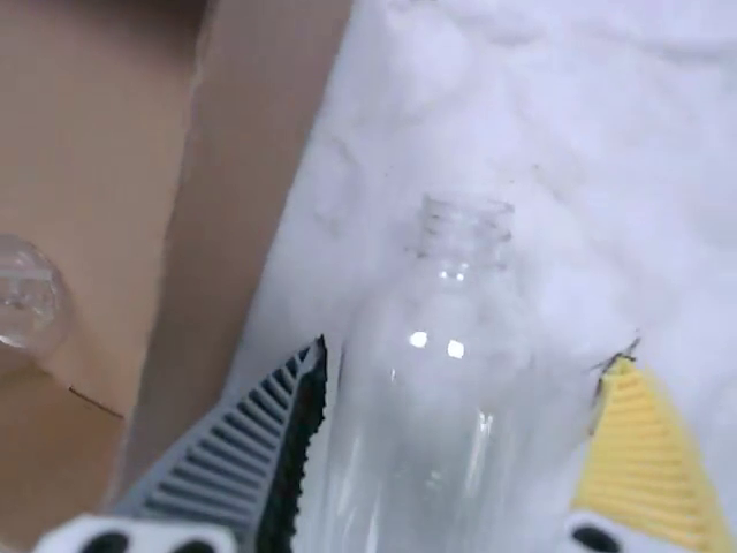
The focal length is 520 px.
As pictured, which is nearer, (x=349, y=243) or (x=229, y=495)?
(x=229, y=495)

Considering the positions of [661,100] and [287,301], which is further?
[287,301]

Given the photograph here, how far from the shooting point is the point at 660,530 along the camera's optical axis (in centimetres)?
7.7

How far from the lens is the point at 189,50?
5.18 inches

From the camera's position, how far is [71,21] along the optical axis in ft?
0.44

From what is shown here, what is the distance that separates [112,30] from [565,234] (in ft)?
0.41

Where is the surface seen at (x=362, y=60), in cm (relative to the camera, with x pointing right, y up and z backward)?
(-0.2, 5.1, -12.4)

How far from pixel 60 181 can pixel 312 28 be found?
3.44 inches

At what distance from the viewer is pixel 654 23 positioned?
108mm

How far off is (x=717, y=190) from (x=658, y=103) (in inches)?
0.90

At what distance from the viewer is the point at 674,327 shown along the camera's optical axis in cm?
12.1

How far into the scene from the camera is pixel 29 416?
6.02 inches

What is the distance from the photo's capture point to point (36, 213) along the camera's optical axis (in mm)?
151

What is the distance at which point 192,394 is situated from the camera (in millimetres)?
134

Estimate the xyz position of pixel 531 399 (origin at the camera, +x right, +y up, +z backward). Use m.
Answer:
(0.040, -0.030, -0.128)

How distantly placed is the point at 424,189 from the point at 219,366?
74 mm

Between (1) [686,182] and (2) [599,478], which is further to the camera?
(1) [686,182]

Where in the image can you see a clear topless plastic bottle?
(455, 426)
